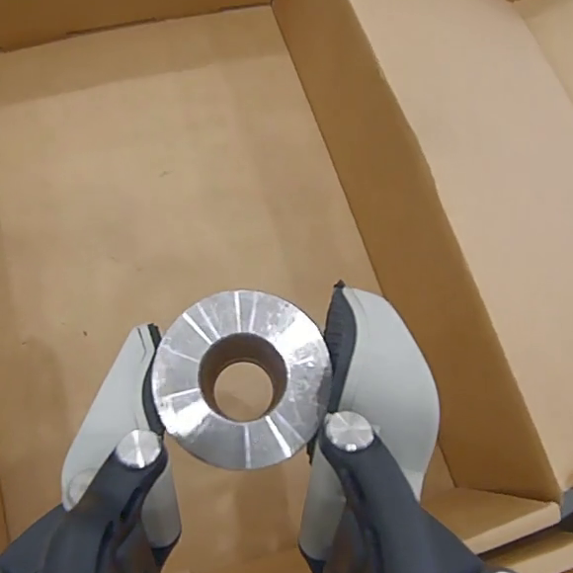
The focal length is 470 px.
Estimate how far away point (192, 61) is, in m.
0.277
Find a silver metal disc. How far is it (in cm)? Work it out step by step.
Pixel: (217, 323)
Endpoints: (240, 289), (240, 468)
Size in the image = 468 − 289 = 179 px
Physical size ≈ 4.1 cm
Distance from the camera = focal length × physical size ÷ size in the image = 470 × 4.1 ÷ 179 = 10.8 cm
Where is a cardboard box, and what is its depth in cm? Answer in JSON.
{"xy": [129, 113], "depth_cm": 26.5}
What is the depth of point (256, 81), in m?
0.277
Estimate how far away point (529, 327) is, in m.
0.184
